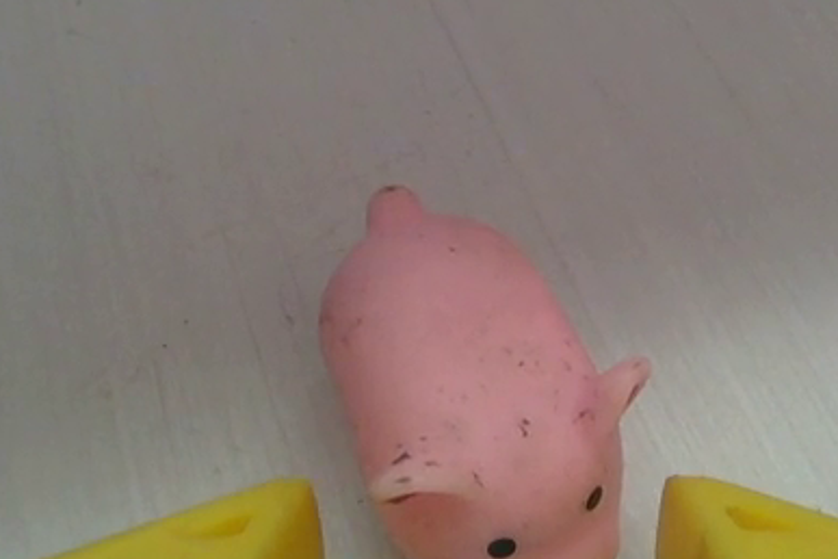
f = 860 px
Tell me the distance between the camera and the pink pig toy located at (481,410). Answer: 9 cm
